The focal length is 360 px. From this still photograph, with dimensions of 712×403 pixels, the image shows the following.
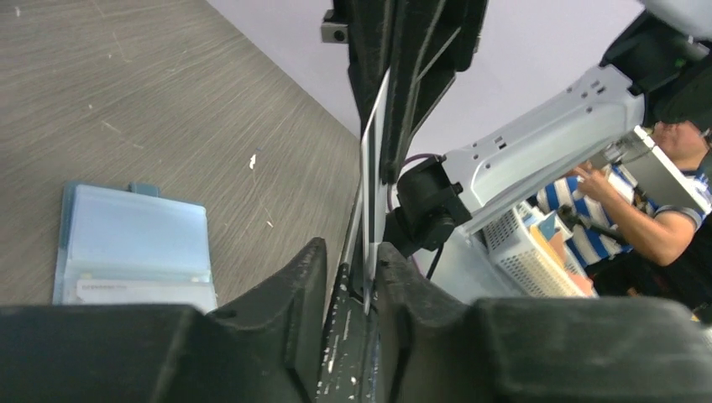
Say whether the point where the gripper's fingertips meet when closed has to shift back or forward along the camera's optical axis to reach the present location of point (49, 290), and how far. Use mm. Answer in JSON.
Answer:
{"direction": "forward", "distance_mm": 72}

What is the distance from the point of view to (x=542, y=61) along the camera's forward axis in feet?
1.997

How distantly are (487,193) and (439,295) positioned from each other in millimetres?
346

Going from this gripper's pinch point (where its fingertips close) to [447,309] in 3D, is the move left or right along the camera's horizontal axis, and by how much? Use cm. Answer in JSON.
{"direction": "right", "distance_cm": 2.1}

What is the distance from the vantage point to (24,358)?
3.1cm

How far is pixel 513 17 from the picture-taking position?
578 millimetres

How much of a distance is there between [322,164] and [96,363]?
0.527 m

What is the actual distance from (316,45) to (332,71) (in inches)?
2.03

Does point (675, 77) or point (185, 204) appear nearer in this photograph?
point (185, 204)

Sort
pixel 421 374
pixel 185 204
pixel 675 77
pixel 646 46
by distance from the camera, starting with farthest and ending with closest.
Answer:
1. pixel 646 46
2. pixel 675 77
3. pixel 185 204
4. pixel 421 374

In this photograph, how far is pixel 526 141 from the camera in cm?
38.2

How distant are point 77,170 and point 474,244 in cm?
72.1

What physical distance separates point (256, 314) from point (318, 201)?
16.41 inches

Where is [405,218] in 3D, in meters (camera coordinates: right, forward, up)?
(0.060, 0.442, -0.018)

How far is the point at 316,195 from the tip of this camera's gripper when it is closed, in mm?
345

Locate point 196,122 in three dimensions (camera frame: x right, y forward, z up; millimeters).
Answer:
(-180, 407, 91)

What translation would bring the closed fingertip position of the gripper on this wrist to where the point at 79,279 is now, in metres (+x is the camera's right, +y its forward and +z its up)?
(-0.173, 0.079, -0.030)

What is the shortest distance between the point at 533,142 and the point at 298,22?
446 millimetres

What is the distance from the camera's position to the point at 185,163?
35.9cm

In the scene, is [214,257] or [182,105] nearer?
[214,257]

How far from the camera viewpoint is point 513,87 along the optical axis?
639 mm

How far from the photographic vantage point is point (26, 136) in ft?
0.873

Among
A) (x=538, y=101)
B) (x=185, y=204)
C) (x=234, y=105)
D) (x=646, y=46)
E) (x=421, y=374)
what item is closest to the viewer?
(x=421, y=374)

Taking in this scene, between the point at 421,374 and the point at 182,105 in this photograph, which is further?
the point at 182,105

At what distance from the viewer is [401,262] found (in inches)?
4.43

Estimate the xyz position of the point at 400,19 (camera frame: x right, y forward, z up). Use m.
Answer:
(0.016, 0.127, 0.065)

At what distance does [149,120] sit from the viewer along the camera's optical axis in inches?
14.13
